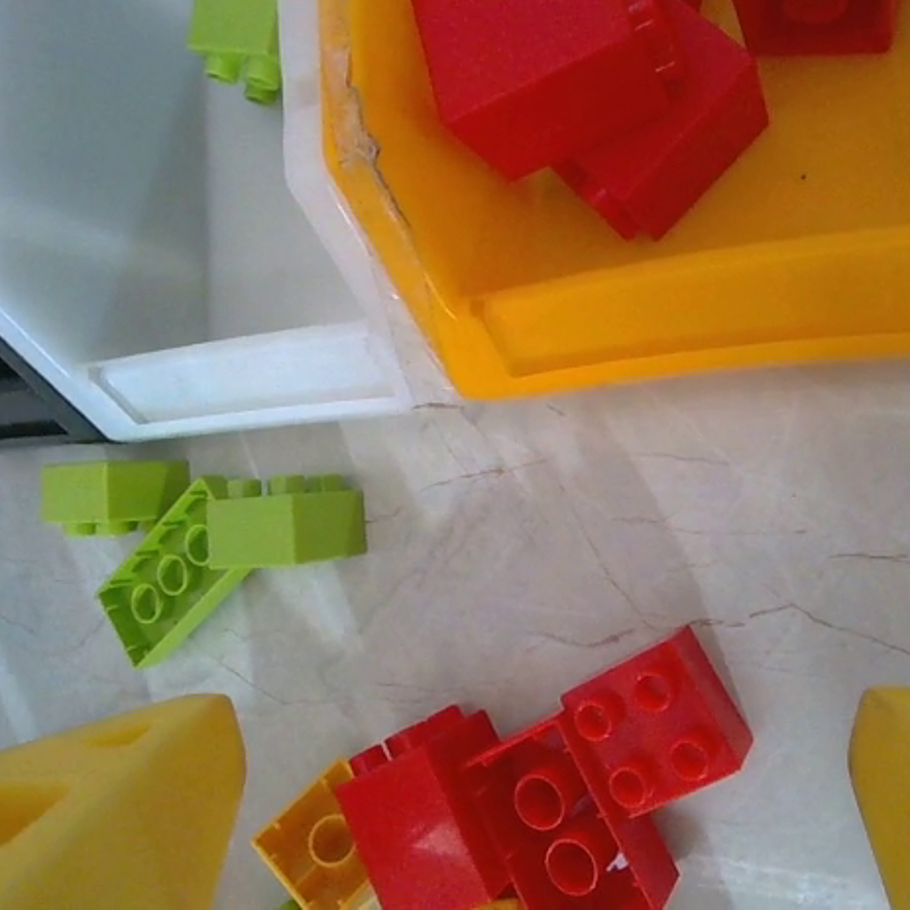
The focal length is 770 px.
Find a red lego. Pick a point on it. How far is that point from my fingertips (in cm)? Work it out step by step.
Where the fingertips would meet: at (543, 732), depth ≈ 9.3 cm
Red lego: at (796, 10), depth ≈ 16.1 cm
Ahead = object depth - fingertip depth = 16.1 - 9.3 = 6.8 cm
Right of the fingertips ≈ 5.4 cm
Down from the fingertips ≈ -12.5 cm
Total distance = sqrt(ahead^2 + right^2 + down^2) = sqrt(6.8^2 + 5.4^2 + (-12.5)^2) = 15.2 cm
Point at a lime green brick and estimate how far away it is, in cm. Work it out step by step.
Position in the image: (97, 498)
Edge pixels: (115, 462), (115, 533)
Apparent size = 533 - 462 = 71 px
True size ≈ 2.3 cm
Depth = focal length * true size / apparent size = 770 * 2.3 / 71 = 24.9 cm
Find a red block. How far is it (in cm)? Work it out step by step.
Position in the image: (551, 59)
Edge pixels: (433, 82), (666, 27)
Apparent size = sqrt((666 - 433)^2 + (82 - 27)^2) = 239 px
True size ≈ 4.4 cm
Depth = focal length * true size / apparent size = 770 * 4.4 / 239 = 14.2 cm
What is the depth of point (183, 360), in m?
0.201
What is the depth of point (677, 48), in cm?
14.6
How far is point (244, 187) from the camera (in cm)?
25.2
